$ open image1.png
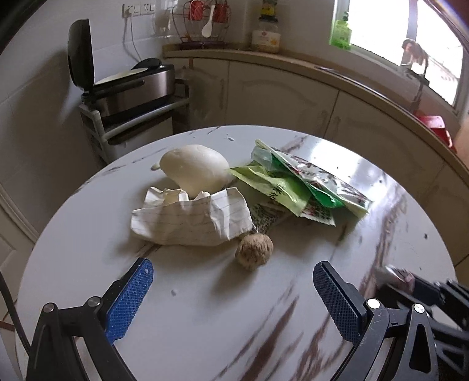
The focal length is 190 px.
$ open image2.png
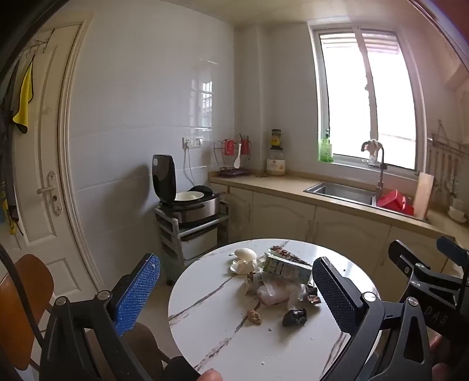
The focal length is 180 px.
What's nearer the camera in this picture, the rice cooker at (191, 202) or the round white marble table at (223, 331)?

The round white marble table.

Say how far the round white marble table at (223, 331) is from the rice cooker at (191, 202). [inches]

30.3 in.

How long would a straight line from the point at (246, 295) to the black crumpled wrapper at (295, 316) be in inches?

5.4 in.

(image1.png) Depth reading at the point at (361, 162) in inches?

10.9 in.

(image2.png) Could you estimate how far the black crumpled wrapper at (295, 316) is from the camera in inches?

12.5 in.

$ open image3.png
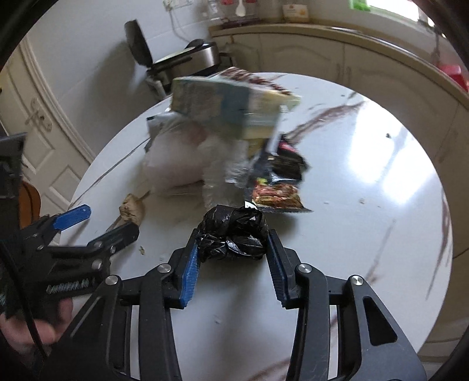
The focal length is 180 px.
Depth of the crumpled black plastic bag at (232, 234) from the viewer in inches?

4.3 in.

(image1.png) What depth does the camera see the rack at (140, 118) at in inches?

24.3 in.

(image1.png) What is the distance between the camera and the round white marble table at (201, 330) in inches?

4.2 in.

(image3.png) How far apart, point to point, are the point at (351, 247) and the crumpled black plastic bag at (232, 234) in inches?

3.4 in.

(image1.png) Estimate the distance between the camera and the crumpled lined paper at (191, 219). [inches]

5.8 in.

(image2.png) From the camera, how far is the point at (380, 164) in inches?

34.9 in.

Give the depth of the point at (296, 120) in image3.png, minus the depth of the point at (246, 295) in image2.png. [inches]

-8.4 in.

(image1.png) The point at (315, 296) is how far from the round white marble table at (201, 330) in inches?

3.5 in.

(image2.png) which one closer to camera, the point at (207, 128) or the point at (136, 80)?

The point at (136, 80).

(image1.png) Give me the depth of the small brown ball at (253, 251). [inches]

5.2 in.

